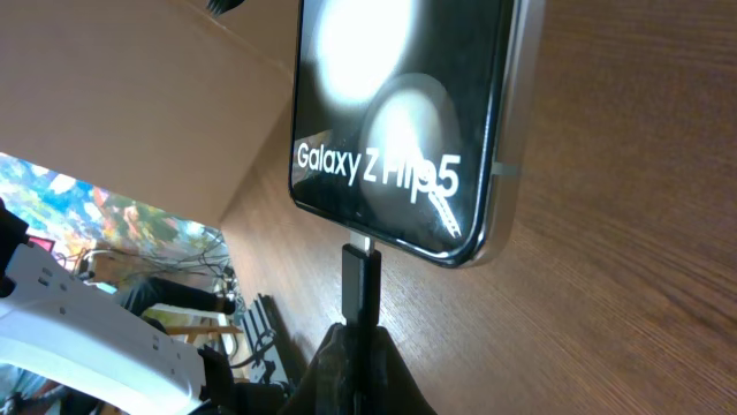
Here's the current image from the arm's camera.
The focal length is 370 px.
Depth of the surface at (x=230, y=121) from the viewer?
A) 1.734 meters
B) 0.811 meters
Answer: B
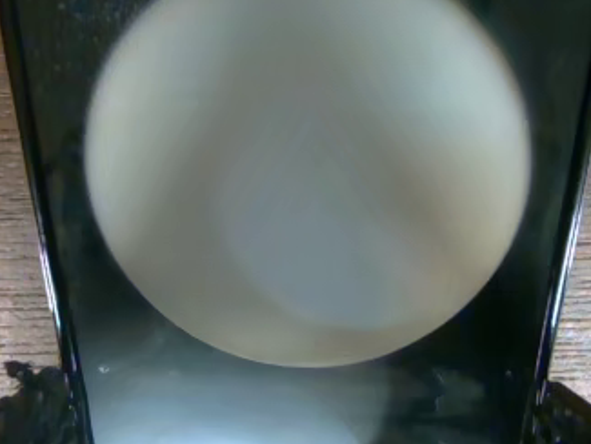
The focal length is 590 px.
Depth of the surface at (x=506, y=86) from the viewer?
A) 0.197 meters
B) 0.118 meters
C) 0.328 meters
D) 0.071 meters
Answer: D
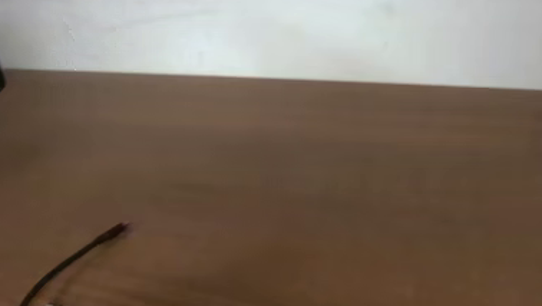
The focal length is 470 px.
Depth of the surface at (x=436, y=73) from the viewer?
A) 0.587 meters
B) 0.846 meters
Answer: A
